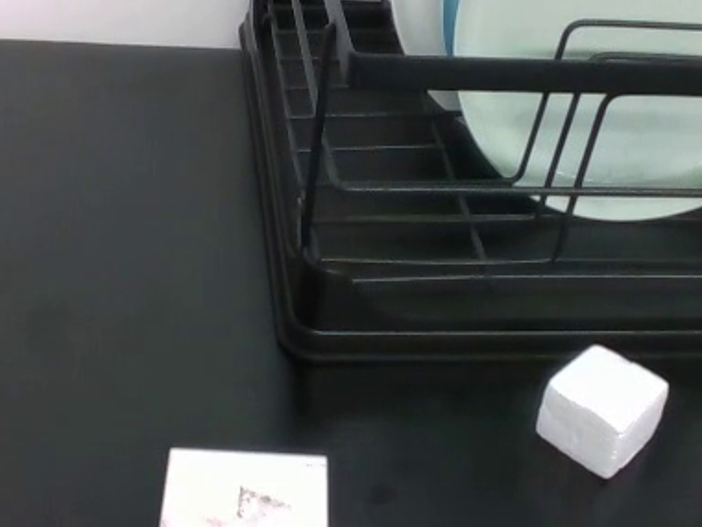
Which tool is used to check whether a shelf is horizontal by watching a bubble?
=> A spirit level
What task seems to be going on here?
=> Possibly picking up small blocks
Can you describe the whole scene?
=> A black wire dish rack with pale dishes in it stands on a dark surface. In front of it are a white cube-shaped block and, cut off by the bottom edge, another white object with a square-looking face. A pale wall or surface shows at the top left.
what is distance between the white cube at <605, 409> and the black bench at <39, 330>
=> around 8.7 in
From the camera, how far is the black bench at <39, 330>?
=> around 17.5 in
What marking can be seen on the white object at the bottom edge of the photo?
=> It has dark, smudgy marks with a faint reddish tint.
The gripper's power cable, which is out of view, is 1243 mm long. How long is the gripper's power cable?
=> 1243 mm
